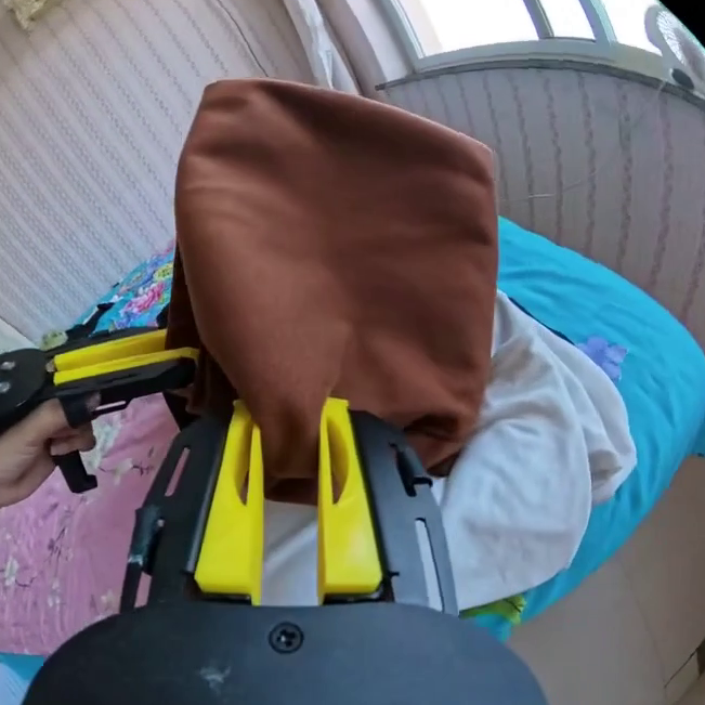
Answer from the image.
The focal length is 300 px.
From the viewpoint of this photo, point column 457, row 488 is 0.226 metres away.
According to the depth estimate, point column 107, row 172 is 1.208 metres from the camera.
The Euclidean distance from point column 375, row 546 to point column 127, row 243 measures 2.113 metres.
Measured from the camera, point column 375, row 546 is 0.063 metres away.
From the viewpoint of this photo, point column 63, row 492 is 0.434 metres away.
